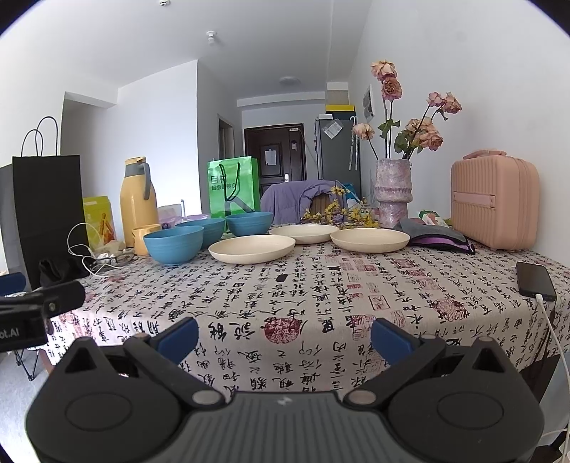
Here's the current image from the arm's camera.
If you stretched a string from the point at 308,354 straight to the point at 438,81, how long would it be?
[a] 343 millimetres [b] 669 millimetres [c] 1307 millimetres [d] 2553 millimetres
[c] 1307 millimetres
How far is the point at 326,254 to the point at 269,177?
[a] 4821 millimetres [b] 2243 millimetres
[a] 4821 millimetres
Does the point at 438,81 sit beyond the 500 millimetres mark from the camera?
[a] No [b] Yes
[b] Yes
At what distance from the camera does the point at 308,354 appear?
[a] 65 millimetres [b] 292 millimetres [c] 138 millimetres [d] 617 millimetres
[b] 292 millimetres
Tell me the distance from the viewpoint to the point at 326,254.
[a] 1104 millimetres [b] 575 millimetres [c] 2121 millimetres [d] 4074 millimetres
[b] 575 millimetres
